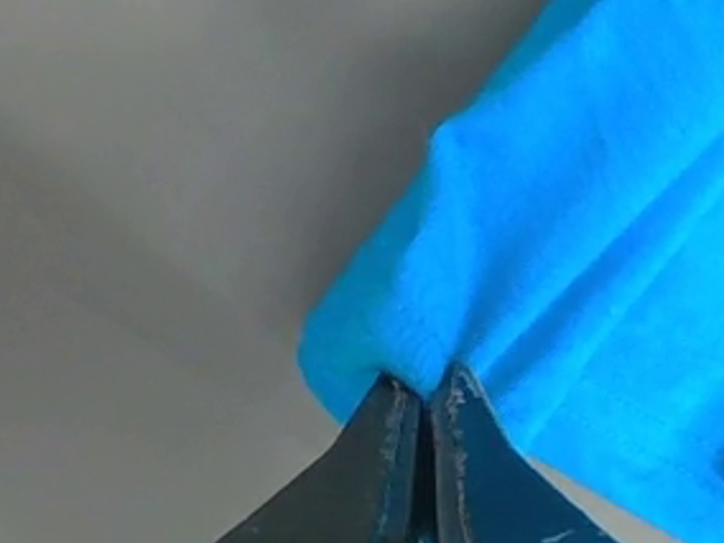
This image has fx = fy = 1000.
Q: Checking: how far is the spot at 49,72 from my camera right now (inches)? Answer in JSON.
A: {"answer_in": 6.4}
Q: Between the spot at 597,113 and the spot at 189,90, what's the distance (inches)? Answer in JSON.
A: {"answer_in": 2.6}
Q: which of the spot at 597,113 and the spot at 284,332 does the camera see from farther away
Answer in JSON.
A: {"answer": "spot at 284,332"}
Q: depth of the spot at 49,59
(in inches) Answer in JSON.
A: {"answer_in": 6.4}
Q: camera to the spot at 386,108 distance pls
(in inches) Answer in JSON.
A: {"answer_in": 6.5}
